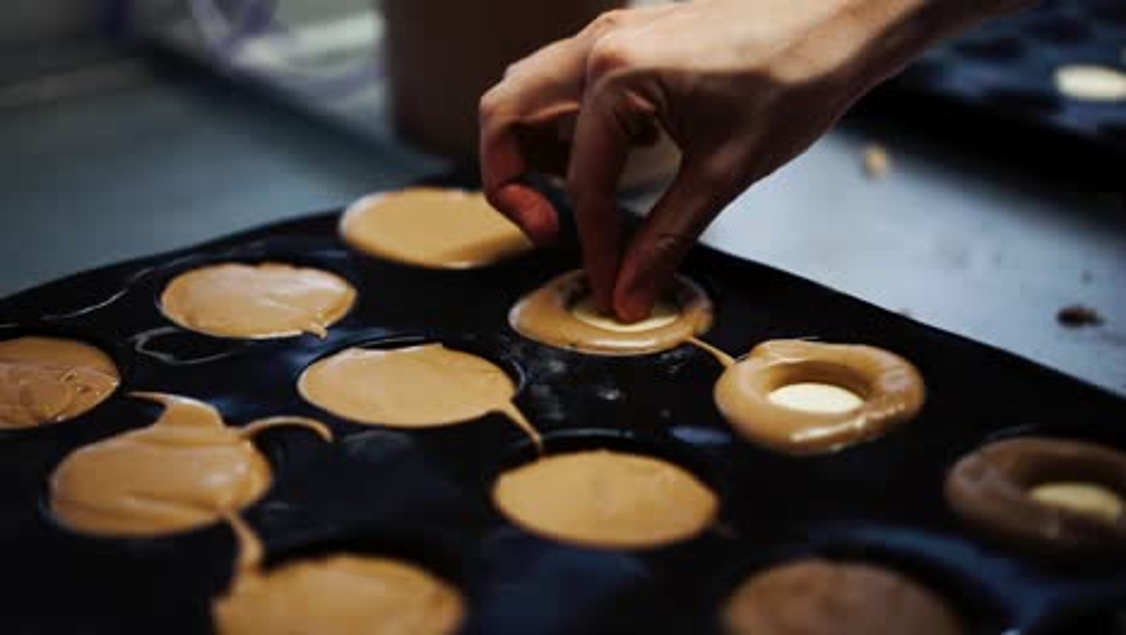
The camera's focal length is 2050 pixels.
The white chocolate disc @ [614, 325] — how long is it?

That's around 3.7 cm.

